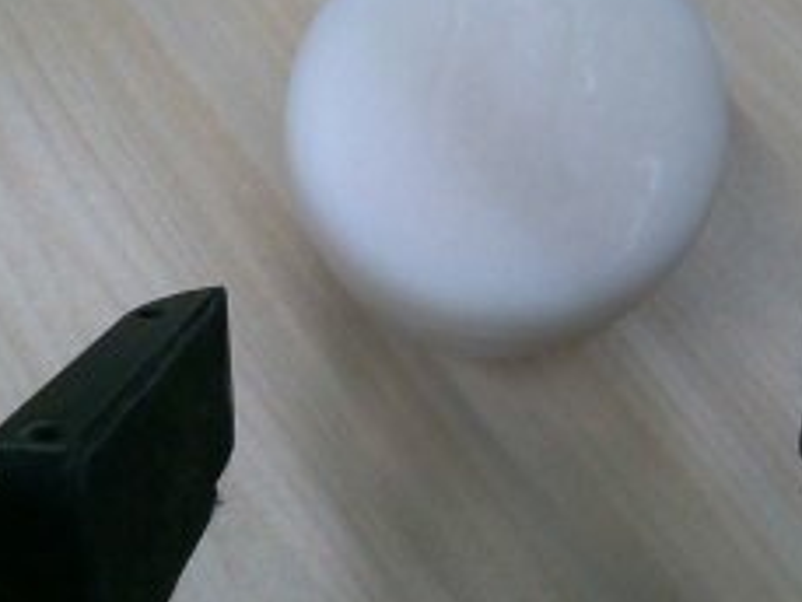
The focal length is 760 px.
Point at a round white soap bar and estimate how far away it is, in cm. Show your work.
Position in the image: (509, 159)
Opposite edges: (298, 197), (716, 57)
Span in the image = √((716 − 298)² + (197 − 57)²) = 441 px
Actual span ≈ 6.2 cm
Distance = focal length × actual span ÷ span in the image = 760 × 6.2 ÷ 441 = 10.7 cm
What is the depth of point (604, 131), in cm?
10.2
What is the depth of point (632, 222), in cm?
10.1
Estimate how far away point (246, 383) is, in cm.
13.6
